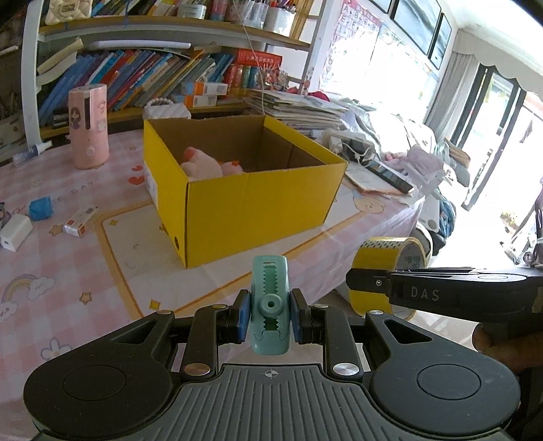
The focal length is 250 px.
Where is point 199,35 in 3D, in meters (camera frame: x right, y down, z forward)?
(-0.255, -0.689, 0.652)

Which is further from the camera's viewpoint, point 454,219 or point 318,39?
point 454,219

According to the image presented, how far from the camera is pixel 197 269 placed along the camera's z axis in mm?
289

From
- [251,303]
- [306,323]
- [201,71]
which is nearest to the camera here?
[306,323]

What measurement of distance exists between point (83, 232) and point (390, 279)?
1.194 ft

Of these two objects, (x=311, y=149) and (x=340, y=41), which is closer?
(x=311, y=149)

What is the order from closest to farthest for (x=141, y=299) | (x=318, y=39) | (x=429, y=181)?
(x=141, y=299) → (x=318, y=39) → (x=429, y=181)

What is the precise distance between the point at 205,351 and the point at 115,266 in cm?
25.3

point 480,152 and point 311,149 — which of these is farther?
point 480,152

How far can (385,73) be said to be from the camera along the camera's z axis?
1.601 meters

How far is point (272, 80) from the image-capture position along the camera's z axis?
814mm

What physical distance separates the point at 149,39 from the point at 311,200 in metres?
0.734

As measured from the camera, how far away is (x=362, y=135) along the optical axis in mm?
777

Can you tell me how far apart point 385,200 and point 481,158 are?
3628 millimetres

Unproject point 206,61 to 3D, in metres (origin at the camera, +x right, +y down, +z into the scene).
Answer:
(-0.213, -0.556, 0.656)

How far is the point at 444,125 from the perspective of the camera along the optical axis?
275.1 centimetres

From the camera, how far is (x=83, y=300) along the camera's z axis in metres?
0.212

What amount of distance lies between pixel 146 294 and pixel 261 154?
1.166ft

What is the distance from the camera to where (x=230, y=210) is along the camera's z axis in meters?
0.264

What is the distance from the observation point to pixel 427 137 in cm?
247.3

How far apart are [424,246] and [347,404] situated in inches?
36.45

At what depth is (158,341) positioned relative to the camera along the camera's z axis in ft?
0.230

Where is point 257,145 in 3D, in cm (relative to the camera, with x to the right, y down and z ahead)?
(-3.2, -17.8, 48.4)
